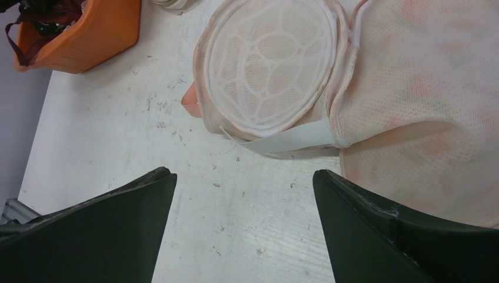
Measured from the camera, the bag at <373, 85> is 204 millimetres away.
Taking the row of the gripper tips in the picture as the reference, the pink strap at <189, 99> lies above it.
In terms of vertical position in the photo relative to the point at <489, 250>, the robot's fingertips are further up.
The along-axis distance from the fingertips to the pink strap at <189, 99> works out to 187 millimetres.
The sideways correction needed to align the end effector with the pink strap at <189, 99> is 76 millimetres left.
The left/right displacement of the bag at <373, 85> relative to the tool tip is 104 millimetres right.
